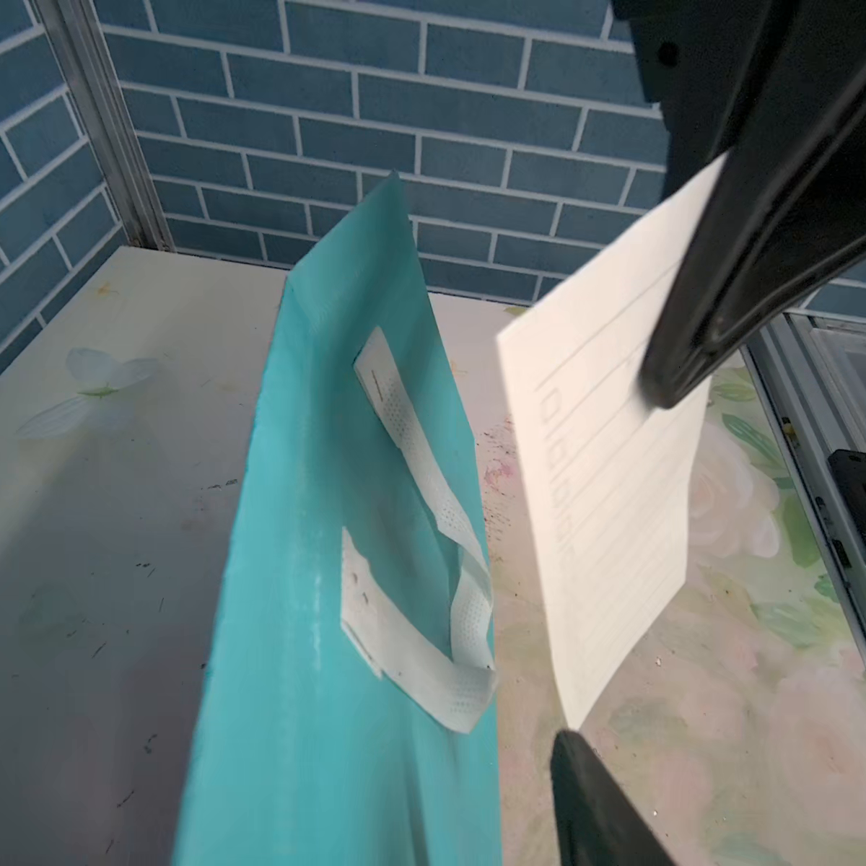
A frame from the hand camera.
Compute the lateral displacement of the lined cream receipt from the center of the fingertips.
0.034 metres to the right
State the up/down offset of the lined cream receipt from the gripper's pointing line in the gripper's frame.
0.045 metres up
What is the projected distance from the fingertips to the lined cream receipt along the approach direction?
0.030 metres
